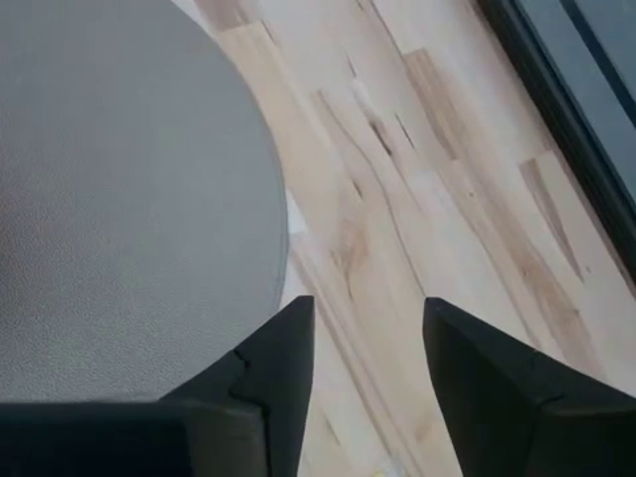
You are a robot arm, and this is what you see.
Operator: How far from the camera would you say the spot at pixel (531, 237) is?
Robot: 31.8 cm
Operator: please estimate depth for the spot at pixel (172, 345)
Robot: 24.1 cm
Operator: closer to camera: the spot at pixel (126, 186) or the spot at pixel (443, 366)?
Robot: The spot at pixel (443, 366)
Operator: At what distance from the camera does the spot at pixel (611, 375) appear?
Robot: 30.7 cm
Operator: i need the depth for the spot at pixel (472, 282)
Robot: 29.7 cm
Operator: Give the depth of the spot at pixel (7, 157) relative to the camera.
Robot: 24.3 cm
